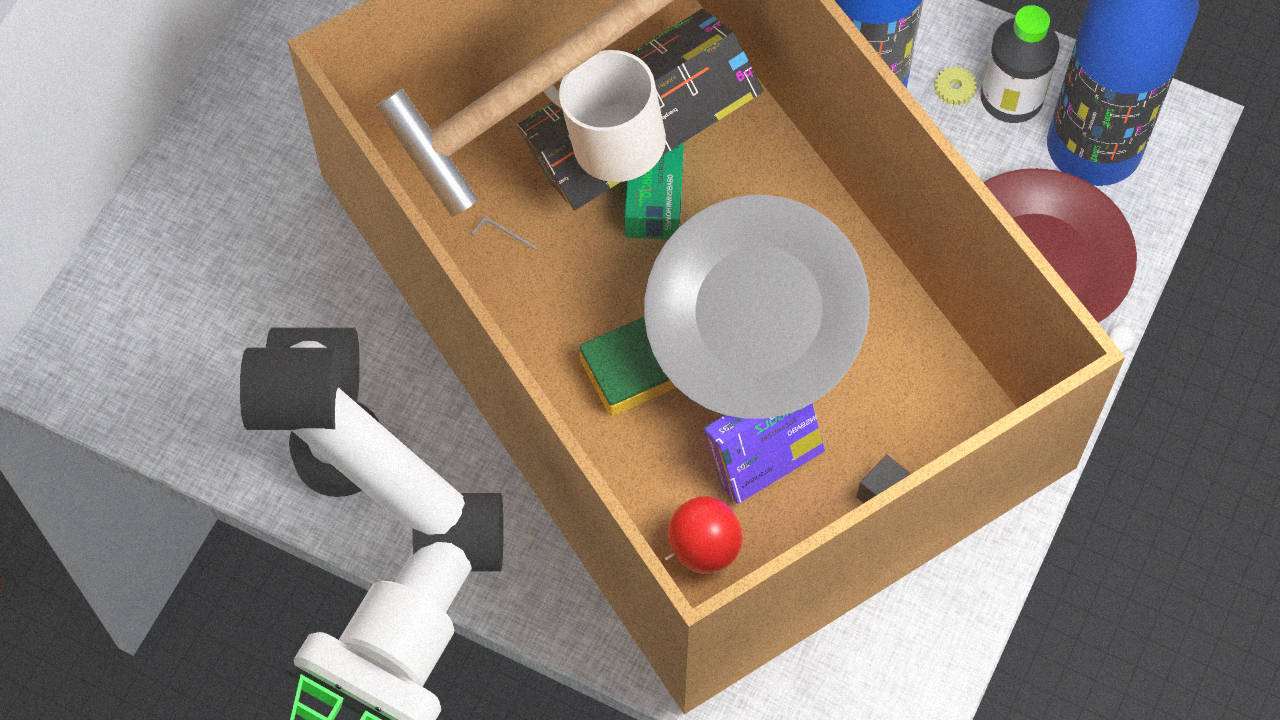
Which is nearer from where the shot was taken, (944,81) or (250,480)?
(250,480)

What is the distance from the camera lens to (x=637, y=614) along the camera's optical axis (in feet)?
5.92

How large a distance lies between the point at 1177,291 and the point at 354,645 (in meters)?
1.44

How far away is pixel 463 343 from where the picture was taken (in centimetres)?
186.7

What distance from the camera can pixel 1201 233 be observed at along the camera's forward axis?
2.83 meters

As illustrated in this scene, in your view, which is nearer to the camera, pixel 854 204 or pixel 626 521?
pixel 626 521

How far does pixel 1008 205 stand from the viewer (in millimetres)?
2041

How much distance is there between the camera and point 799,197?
2.05m

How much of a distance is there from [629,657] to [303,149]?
56.9 cm

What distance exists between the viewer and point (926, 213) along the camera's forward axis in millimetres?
1917

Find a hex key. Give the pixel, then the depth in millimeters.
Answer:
(503, 229), 2035 millimeters

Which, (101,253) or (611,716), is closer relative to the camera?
(101,253)

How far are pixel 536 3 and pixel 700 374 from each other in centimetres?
37.8

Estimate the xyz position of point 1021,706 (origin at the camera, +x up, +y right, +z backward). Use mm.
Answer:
(-391, 431, -2570)

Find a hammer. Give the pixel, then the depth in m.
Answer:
(501, 101), 1.867 m

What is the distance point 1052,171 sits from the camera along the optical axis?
204.1cm

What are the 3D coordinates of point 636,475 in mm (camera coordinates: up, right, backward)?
(-98, -3, -1936)

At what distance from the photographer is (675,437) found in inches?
76.80

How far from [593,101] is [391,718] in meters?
0.57
